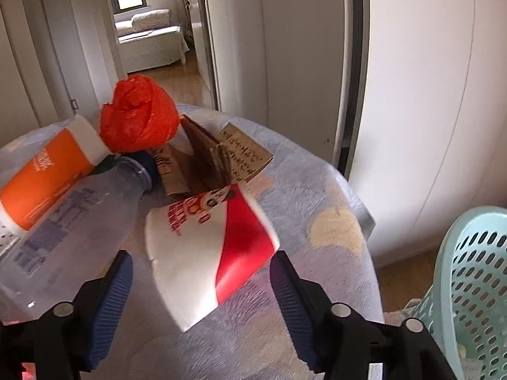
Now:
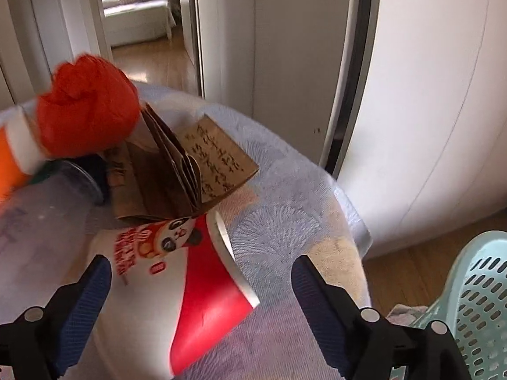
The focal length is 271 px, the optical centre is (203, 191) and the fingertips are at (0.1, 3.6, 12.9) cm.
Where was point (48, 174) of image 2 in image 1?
[106, 167]
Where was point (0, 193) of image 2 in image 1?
[65, 180]
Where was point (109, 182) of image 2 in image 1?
[159, 170]
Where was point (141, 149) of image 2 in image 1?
[178, 150]
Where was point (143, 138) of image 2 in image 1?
[180, 142]
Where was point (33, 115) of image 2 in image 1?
[94, 120]
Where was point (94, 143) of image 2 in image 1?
[150, 140]
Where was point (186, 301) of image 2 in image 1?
[226, 244]
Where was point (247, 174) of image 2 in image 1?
[265, 161]
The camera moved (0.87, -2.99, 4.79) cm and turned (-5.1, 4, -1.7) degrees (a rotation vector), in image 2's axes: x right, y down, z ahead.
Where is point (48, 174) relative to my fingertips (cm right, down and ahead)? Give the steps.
Same point in image 1: (106, 167)
Lens distortion: too large to triangulate
Depth ≈ 14.9 cm
Right of the camera ≈ -9.6 cm
Down from the camera ≈ -1.1 cm
Offset = (right, down, depth) - fingertips = (-9.6, -1.1, 14.9) - (0.1, 3.6, 12.9) = (-9.7, -4.7, 2.0) cm
Between the fingers? no
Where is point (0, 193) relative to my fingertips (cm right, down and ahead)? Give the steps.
Same point in image 1: (65, 180)
Lens distortion: noticeable, but triangulation still works here
With the camera's turn undone = (65, 180) rotated by (5.1, -4, 1.7) degrees = (40, 150)
Parallax in y = 150 - 193 = -43 px
Pixels from centre = 150 - 191 = -41 px
Depth = (focal length · move down - pixels from centre · move ahead) / parallax = (271 · (-2.99) - (-41) · 4.79) / (-43) = (-810.29 - (-196.39)) / (-43) = -613.9 / (-43) = 14.3 cm
Right of the camera ≈ -13.5 cm
Down from the camera ≈ 0.1 cm
Offset = (right, down, depth) - fingertips = (-13.5, 0.1, 14.3) - (0.1, 3.6, 12.9) = (-13.6, -3.5, 1.4) cm
Between the fingers? no
